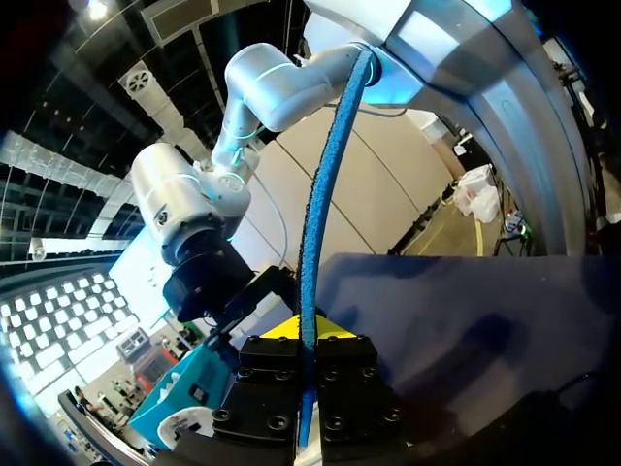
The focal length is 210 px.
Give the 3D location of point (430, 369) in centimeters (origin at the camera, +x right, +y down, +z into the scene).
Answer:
(14.1, 15.3, 17.1)

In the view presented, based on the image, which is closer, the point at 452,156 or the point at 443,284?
the point at 443,284

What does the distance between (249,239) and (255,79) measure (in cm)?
203.9

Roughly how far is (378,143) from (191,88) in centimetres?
427.9

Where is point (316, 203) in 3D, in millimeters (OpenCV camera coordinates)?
(3, -13, 77)

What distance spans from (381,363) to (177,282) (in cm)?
27.6

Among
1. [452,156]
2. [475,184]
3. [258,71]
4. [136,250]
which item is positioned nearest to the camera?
[258,71]

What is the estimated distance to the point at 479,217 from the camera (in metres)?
1.334

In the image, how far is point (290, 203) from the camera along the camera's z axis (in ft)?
7.119

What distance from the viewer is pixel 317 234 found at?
78mm

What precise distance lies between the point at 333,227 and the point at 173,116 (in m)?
4.389

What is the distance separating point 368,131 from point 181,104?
4.124 meters

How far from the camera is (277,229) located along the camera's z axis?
7.269ft

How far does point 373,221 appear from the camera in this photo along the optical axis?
2.265 metres

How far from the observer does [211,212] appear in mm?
218

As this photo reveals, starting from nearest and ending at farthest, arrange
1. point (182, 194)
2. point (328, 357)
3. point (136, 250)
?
point (328, 357) → point (182, 194) → point (136, 250)

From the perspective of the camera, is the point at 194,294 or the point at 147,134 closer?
the point at 194,294

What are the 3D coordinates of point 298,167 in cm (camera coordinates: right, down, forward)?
(-11.4, -76.0, 213.0)

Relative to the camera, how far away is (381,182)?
2242 mm

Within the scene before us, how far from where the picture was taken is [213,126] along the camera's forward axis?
14.200 feet

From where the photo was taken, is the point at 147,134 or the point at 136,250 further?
the point at 147,134

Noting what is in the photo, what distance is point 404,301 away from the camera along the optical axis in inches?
12.88

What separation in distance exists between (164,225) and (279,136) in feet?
7.165
